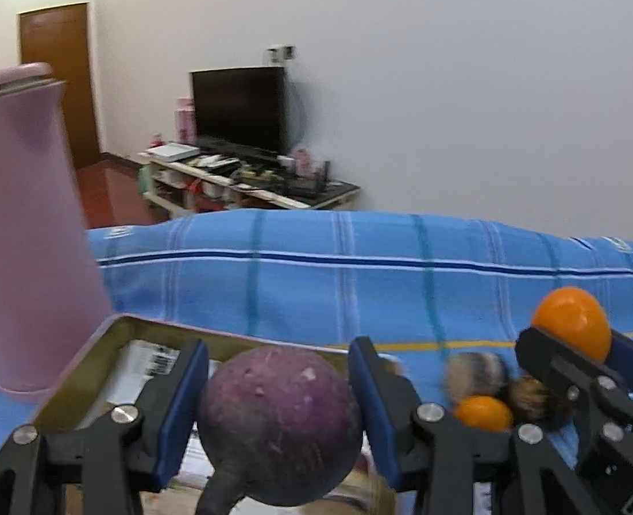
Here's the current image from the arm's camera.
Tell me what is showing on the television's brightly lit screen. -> The television's screen is dark, so nothing is showing on it.
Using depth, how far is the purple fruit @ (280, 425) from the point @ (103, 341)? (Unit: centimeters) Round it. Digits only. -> 19
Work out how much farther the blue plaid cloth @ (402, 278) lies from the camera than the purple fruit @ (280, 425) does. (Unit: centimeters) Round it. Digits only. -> 23
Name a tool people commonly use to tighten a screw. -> A screwdriver
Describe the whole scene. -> A gripper with dark jaws is around a round purple object above an open box on a blue plaid cloth, with a pink pitcher-like container to the left and orange round items to the right. In the background, a television sits on a cluttered low stand against a pale wall, near a brown door.
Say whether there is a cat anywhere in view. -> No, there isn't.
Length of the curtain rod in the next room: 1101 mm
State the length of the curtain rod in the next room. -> 1101 mm
